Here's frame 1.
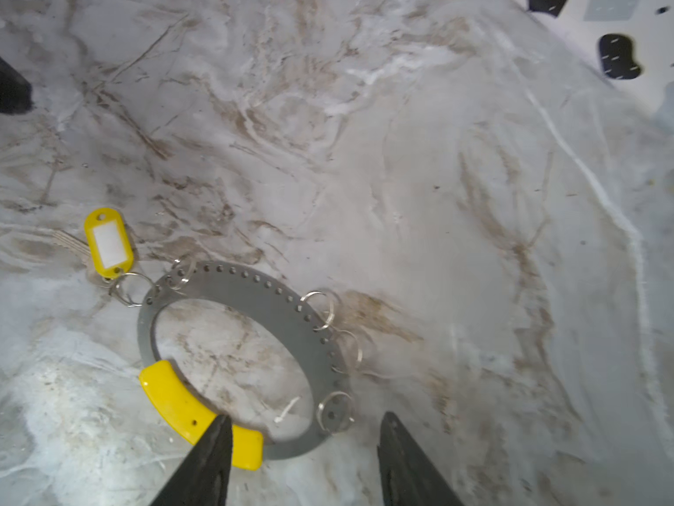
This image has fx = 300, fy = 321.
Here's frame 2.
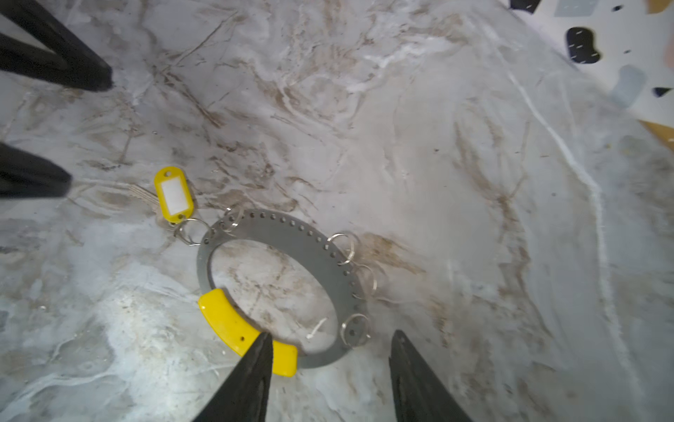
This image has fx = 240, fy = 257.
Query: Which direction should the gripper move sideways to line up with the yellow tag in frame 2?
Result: Left.
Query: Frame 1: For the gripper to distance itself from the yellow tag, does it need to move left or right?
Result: Right.
